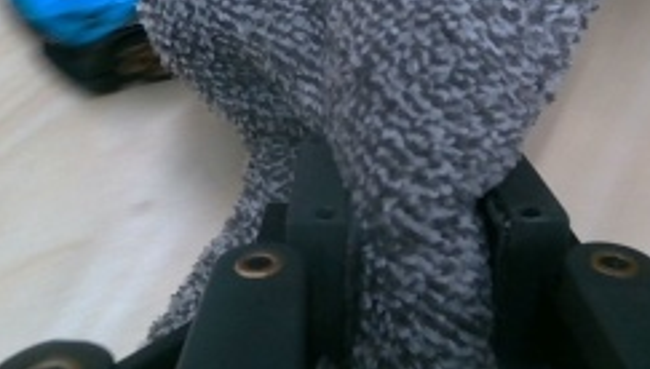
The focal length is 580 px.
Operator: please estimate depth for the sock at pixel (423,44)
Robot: 75 mm
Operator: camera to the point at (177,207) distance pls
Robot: 139 mm
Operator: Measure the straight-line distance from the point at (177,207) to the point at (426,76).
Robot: 82 mm
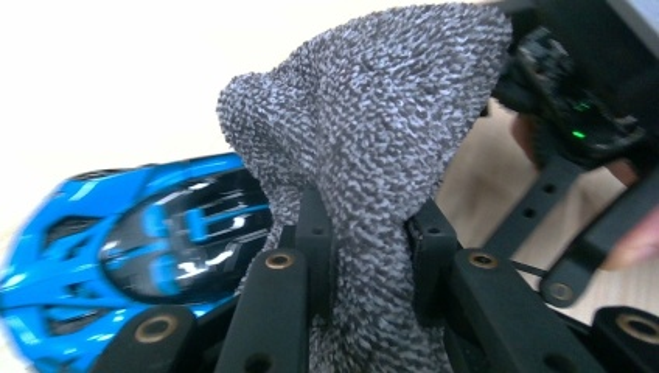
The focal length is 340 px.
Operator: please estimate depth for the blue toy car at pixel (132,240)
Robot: 112 mm
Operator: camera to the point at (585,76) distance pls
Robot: 96 mm
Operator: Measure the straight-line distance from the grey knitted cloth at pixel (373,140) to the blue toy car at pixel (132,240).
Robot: 89 mm
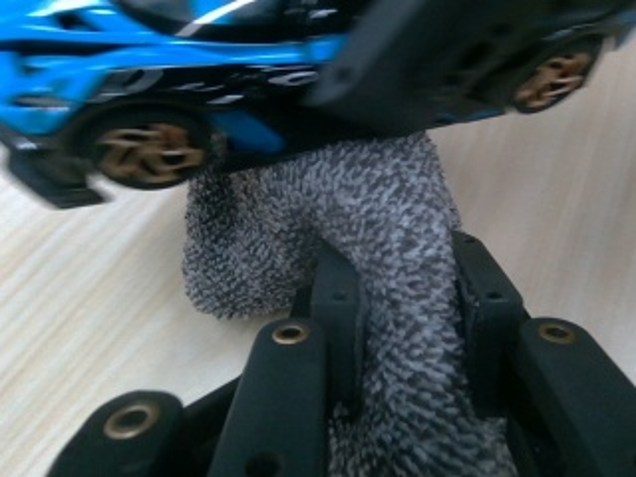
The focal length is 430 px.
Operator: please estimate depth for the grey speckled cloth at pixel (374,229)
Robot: 79 mm
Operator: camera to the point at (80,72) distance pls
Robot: 70 mm
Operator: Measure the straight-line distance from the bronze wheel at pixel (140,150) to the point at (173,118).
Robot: 9 mm
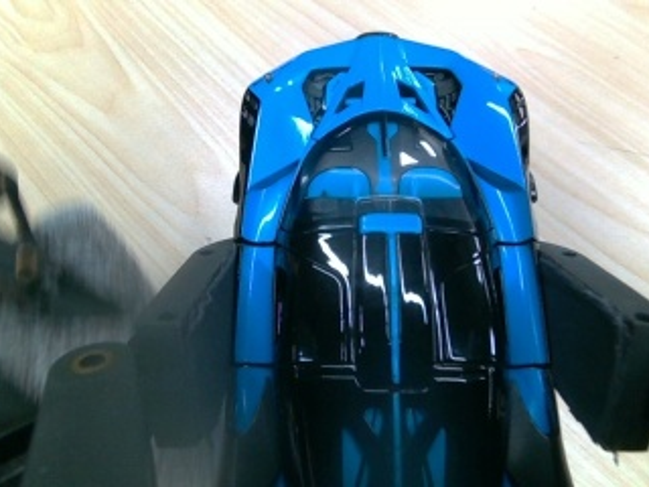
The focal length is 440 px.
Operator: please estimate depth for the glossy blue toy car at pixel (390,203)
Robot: 81 mm
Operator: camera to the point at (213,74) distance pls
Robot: 238 mm
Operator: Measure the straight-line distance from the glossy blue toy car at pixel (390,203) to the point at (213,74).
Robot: 192 mm
